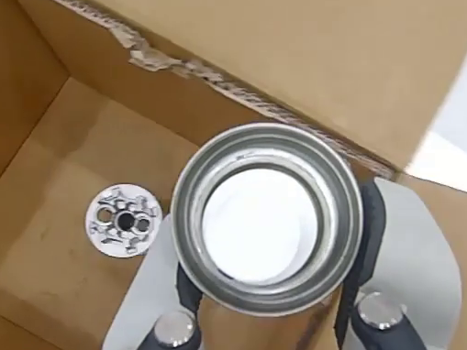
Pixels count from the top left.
- is the silver metal can at pixel x=268, y=212 thinner than 10 cm across
- yes
- From this vantage point, how far off is the silver metal can at pixel x=268, y=212? Answer in cm.
- Looks like 10.1 cm.
